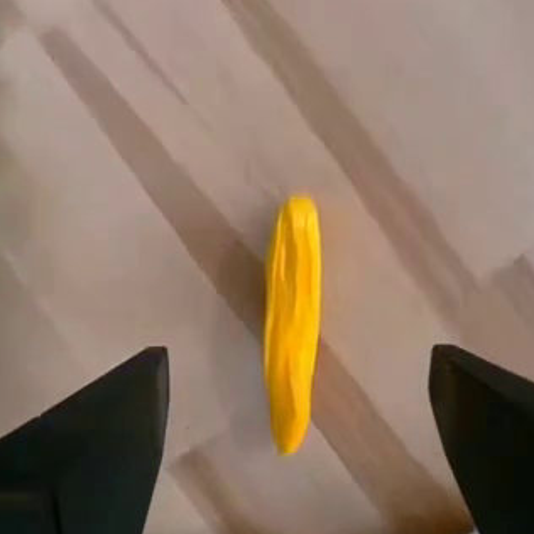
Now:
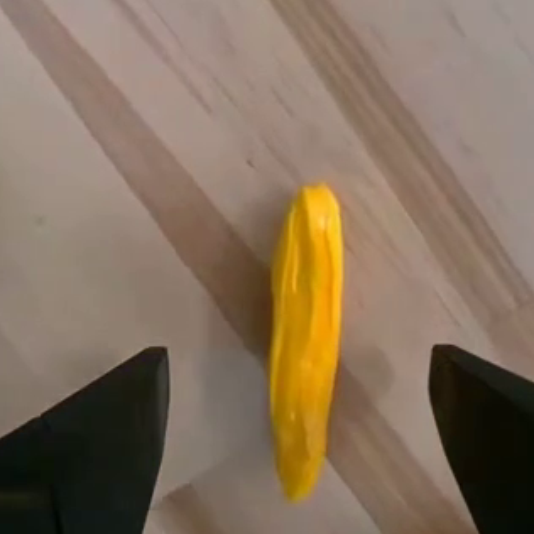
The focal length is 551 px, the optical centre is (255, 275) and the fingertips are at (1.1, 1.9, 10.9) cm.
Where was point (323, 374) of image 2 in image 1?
[307, 349]
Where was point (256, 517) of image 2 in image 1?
[254, 474]
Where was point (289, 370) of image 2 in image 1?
[279, 346]
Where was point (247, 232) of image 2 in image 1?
[245, 234]
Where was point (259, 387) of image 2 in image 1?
[256, 361]
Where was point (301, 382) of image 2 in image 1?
[289, 356]
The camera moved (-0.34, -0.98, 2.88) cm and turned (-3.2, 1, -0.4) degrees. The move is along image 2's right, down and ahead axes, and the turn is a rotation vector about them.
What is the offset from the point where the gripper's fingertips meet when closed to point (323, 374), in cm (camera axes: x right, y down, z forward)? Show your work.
Same point in image 1: (307, 349)
Lens distortion: small
Without the rotation = (307, 349) rotated by (3.2, -1, 0.4) degrees = (297, 318)
Shift in y = 318 - 374 = -56 px
Pixels from centre = 318 - 275 = 43 px
Depth = (focal length * move down - pixels from centre * move ahead) / shift = (551 * (-0.98) - 43 * 2.88) / (-56) = (-539.98 - 123.84) / (-56) = -663.82 / (-56) = 11.9 cm
Right of the camera = (x - centre x) * depth / focal length = (323 - 255) * 11.9 / 551 = 1.5 cm
Down from the camera = (y - centre y) * depth / focal length = (374 - 275) * 11.9 / 551 = 2.1 cm
Offset = (right, down, depth) - fingertips = (1.5, 2.1, 11.9) - (1.1, 1.9, 10.9) = (0.4, 0.2, 1.0) cm
Between the fingers? maybe
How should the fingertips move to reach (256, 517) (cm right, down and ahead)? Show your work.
Same point in image 1: (254, 474)
Lens distortion: small
Without the rotation = (254, 474) rotated by (3.2, -1, 0.4) degrees = (243, 440)
Shift in y = 440 - 517 = -77 px
Pixels from centre = 440 - 275 = 165 px
Depth = (focal length * move down - pixels from centre * move ahead) / shift = (551 * (-0.98) - 165 * 2.88) / (-77) = (-539.98 - 475.2) / (-77) = -1015.18 / (-77) = 13.2 cm
Right of the camera = (x - centre x) * depth / focal length = (256 - 255) * 13.2 / 551 = 0.0 cm
Down from the camera = (y - centre y) * depth / focal length = (517 - 275) * 13.2 / 551 = 5.8 cm
Offset = (right, down, depth) - fingertips = (0.0, 5.8, 13.2) - (1.1, 1.9, 10.9) = (-1.1, 3.9, 2.3) cm
Between the fingers? no
